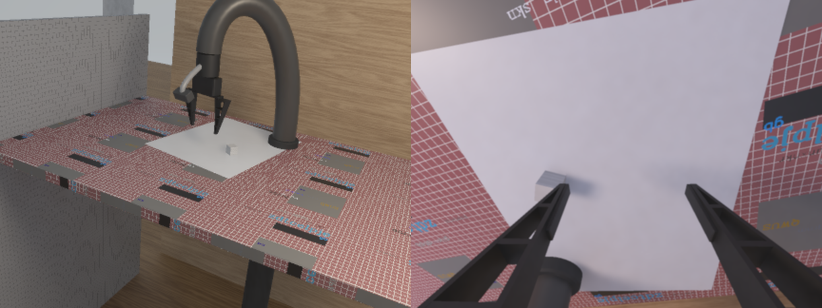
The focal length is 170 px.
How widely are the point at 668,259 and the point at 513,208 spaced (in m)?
0.228

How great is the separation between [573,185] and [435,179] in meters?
0.163

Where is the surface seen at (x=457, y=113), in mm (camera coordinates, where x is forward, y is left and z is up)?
(154, 147, 37)

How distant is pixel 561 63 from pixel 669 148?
11.9cm

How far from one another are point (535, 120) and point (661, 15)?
12.9cm

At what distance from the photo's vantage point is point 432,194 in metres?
0.206

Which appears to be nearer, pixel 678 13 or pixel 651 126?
pixel 678 13

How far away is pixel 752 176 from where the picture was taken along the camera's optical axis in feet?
0.572

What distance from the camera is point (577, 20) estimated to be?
11.8cm

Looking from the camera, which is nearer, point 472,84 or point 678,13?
point 678,13

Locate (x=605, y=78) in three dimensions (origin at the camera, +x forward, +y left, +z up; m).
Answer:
(0.135, 0.009, 0.061)

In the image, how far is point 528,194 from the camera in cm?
19.9

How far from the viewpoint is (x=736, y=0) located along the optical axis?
110 mm

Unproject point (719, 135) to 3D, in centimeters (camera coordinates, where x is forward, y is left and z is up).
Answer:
(15.4, -9.4, 1.7)

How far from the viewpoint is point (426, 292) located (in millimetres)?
341

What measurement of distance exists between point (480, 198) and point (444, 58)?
0.153 m

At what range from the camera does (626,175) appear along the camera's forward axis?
18.0 centimetres

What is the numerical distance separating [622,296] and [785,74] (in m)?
0.390

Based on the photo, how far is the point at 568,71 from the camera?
13.3 cm

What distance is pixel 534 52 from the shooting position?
0.128 meters
